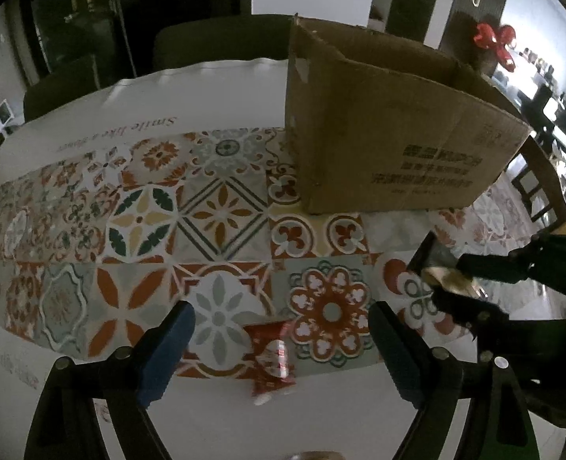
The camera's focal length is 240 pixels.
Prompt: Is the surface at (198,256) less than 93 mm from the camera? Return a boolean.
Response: False

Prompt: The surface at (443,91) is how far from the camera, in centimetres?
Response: Maybe 11.1 cm.

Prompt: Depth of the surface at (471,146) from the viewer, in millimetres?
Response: About 154 mm.

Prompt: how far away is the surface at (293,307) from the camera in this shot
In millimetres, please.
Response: Around 187 mm.

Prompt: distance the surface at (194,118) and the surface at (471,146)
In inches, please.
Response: roughly 13.7 in

